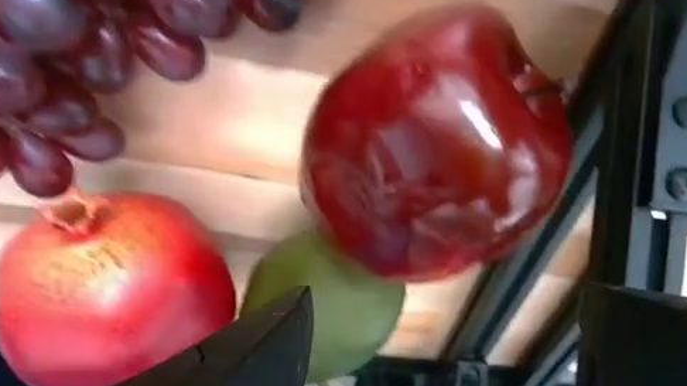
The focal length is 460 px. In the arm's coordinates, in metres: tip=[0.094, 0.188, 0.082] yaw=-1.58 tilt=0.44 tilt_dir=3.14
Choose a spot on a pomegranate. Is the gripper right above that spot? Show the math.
Pomegranate: pixel (106, 287)
Where the gripper would land: (441, 209)
Gap right in the picture ≈ -0.110 m
Gap up in the picture ≈ -0.032 m
Picture right, in the arm's axes = (cos(yaw), sin(yaw)) = (cos(-1.58), sin(-1.58)) = (-0.009, -1.000)
Picture up, in the arm's axes = (-sin(yaw), cos(yaw)) = (1.000, -0.009)
Move = gap right * picture right + gap up * picture up = -0.110 * (-0.009, -1.000) + (-0.032) * (1.000, -0.009) = (-0.031, 0.110) m
Target = tip + move = (0.094, 0.188) + (-0.031, 0.110) = (0.063, 0.298) m
Distance to move = sqrt((-0.031)^2 + 0.110^2) = 0.114 m
Lined up (within 0.02 m)? 0.114 >= 0.02, so no
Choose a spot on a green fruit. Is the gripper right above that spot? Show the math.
Green fruit: pixel (334, 308)
Where the gripper would land: (441, 209)
Gap right in the picture ≈ -0.037 m
Gap up in the picture ≈ -0.057 m
Picture right, in the arm's axes = (cos(yaw), sin(yaw)) = (cos(-1.58), sin(-1.58)) = (-0.009, -1.000)
Picture up, in the arm's axes = (-sin(yaw), cos(yaw)) = (1.000, -0.009)
Move = gap right * picture right + gap up * picture up = -0.037 * (-0.009, -1.000) + (-0.057) * (1.000, -0.009) = (-0.057, 0.038) m
Target = tip + move = (0.094, 0.188) + (-0.057, 0.038) = (0.037, 0.226) m
Distance to move = sqrt((-0.057)^2 + 0.038^2) = 0.069 m
Lined up (within 0.02 m)? 0.069 >= 0.02, so no
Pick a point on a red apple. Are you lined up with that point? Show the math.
Red apple: pixel (431, 147)
Where the gripper would land: (441, 209)
Gap right in the picture ≈ -0.004 m
Gap up in the picture ≈ 0.018 m
Picture right, in the arm's axes = (cos(yaw), sin(yaw)) = (cos(-1.58), sin(-1.58)) = (-0.009, -1.000)
Picture up, in the arm's axes = (-sin(yaw), cos(yaw)) = (1.000, -0.009)
Move = gap right * picture right + gap up * picture up = -0.004 * (-0.009, -1.000) + 0.018 * (1.000, -0.009) = (0.018, 0.004) m
Target = tip + move = (0.094, 0.188) + (0.018, 0.004) = (0.112, 0.192) m
Distance to move = sqrt(0.018^2 + 0.004^2) = 0.018 m
Lined up (within 0.02 m)? 0.018 < 0.02, so yes
